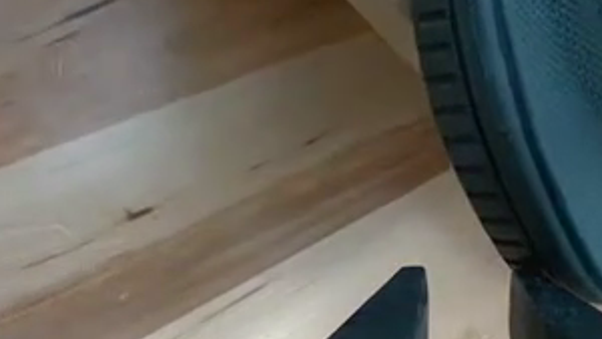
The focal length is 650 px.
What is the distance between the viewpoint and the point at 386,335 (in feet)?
0.250

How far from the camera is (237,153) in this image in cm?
15.8

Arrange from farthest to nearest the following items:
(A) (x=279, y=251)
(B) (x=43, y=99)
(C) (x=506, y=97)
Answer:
(A) (x=279, y=251)
(B) (x=43, y=99)
(C) (x=506, y=97)

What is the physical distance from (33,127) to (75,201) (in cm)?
1.7

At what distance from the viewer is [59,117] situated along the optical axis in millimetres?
141

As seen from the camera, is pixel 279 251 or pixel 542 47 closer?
pixel 542 47

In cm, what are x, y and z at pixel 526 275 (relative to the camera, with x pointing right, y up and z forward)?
(3.4, -1.6, 9.4)

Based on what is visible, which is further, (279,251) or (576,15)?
(279,251)

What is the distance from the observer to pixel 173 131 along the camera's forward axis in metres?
0.151

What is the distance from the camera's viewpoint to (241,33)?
0.157m

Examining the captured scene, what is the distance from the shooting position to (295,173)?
0.540ft

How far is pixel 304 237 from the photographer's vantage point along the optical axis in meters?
0.166

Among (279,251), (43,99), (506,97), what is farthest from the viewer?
(279,251)

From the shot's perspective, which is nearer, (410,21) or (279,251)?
(410,21)

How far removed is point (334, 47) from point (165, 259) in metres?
0.066

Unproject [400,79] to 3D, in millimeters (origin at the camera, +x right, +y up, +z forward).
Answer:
(27, 25, 177)

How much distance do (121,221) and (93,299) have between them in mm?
17

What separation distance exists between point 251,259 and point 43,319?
0.045 metres

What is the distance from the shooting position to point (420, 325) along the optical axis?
0.261 ft

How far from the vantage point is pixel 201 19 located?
0.153m

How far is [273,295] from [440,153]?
6.3 cm

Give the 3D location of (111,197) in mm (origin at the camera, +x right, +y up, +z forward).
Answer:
(-39, -6, 146)

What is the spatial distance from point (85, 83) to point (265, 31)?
0.138 ft
